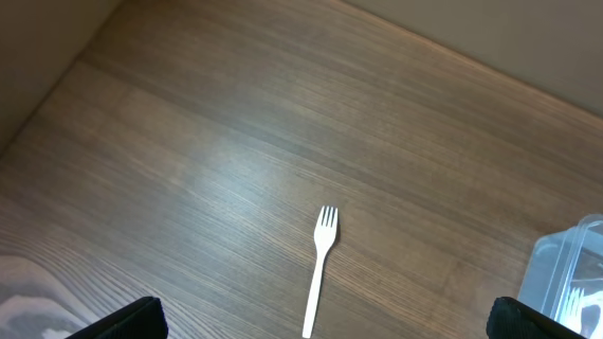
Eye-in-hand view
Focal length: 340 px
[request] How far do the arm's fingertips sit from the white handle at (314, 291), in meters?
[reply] 0.355 m.
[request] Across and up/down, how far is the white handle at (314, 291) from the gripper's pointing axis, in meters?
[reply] Left by 0.020 m, down by 0.235 m.
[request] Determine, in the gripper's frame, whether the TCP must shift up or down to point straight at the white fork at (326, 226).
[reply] Down.
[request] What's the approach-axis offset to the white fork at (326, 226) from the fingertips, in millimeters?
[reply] 313 mm.
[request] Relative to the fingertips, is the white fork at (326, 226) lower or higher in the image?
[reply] Higher.
